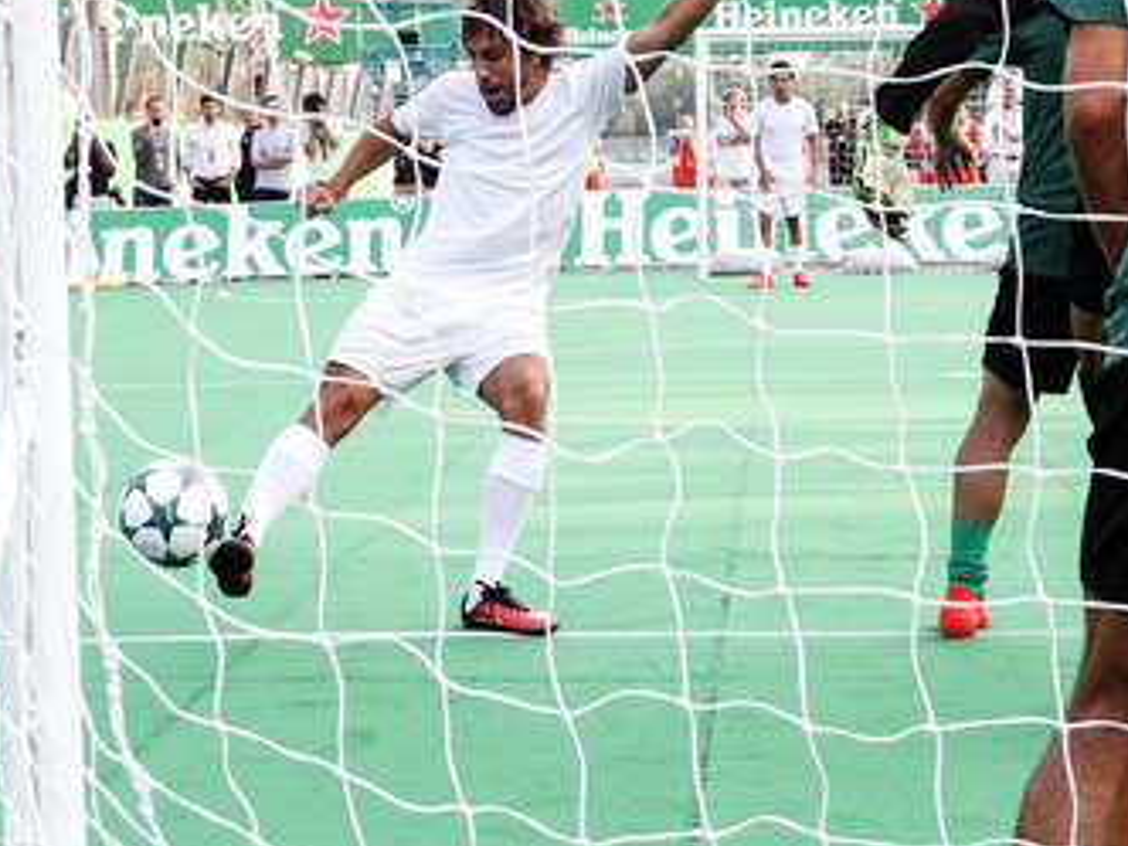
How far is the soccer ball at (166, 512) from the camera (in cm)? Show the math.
Opposite edges: (172, 455), (172, 569)
True size ≈ 25.9 cm
Apparent size = 569 - 455 = 114 px
Focal length ≈ 2380 px
Distance from the camera = focal length * true size / apparent size = 2380 * 25.9 / 114 = 540.7 cm
